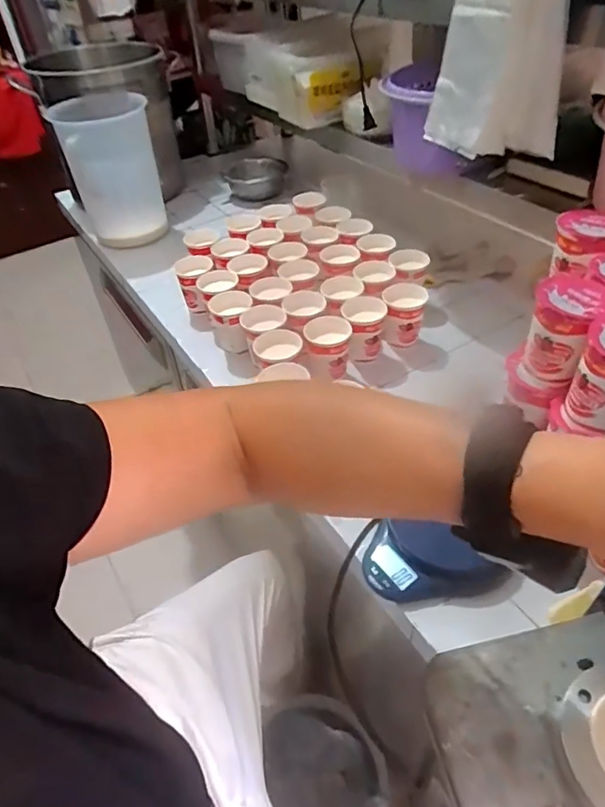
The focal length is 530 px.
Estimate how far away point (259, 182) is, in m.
1.31
